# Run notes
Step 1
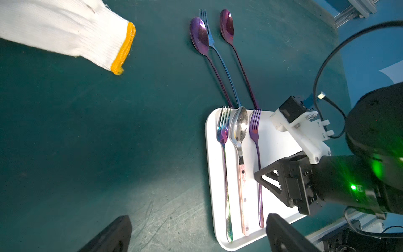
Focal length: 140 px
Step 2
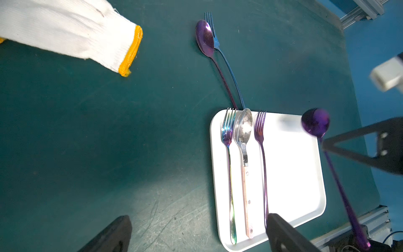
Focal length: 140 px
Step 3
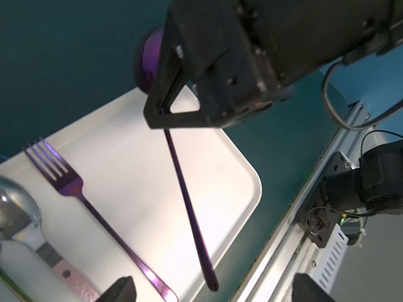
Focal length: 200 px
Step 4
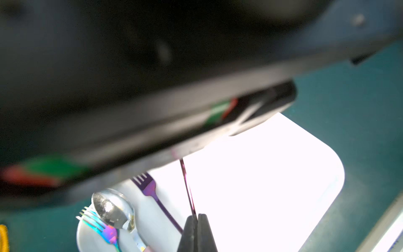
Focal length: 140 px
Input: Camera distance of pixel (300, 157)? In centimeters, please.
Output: 17.8
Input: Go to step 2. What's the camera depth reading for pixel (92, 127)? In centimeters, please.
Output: 17.4
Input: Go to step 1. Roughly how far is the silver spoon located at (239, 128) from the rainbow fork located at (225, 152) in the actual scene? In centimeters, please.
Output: 4.7
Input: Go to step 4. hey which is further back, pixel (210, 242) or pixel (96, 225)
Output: pixel (96, 225)
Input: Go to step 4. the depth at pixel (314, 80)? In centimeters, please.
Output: 19.5
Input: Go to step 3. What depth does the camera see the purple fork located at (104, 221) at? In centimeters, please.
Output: 21.1
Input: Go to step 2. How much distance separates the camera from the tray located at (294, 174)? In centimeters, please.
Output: 31.3
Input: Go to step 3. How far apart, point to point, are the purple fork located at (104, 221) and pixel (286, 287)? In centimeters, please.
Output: 25.3
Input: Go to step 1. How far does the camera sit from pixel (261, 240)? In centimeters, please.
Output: 26.1
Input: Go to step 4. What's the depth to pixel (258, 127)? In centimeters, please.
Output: 19.6
